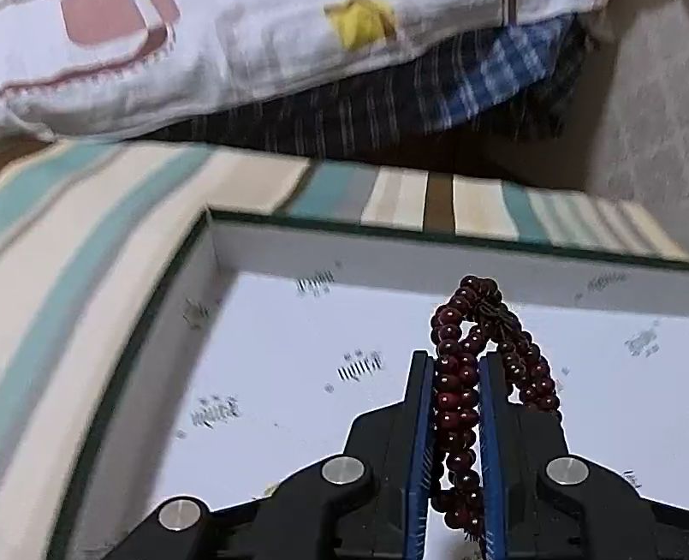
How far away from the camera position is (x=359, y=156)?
2.216 ft

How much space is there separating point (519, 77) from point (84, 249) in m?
0.567

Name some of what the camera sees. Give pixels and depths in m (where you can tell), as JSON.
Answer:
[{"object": "shallow white box tray", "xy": [371, 255], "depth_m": 0.221}, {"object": "dark red bead bracelet", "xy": [457, 415]}, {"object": "patterned quilt", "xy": [157, 12], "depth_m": 0.486}]

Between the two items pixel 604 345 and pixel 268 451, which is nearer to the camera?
pixel 268 451

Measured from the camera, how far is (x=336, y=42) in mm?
525

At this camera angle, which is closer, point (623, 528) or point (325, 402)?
point (623, 528)

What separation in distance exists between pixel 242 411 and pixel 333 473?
0.390 ft

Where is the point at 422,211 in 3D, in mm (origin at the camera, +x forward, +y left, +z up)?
(298, -44, 39)

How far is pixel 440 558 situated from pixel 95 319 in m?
0.173

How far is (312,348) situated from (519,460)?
13.7 cm

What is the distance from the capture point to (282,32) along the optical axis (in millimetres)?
507

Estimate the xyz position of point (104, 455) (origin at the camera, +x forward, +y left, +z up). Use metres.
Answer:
(0.150, 0.078, -0.055)

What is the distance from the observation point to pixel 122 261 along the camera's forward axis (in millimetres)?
249

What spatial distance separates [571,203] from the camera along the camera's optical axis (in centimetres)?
31.9

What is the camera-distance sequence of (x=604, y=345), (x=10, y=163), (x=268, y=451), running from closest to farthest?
(x=268, y=451) < (x=604, y=345) < (x=10, y=163)

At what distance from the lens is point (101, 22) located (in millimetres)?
459

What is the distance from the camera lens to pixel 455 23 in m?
0.592

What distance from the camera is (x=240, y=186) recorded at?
319mm
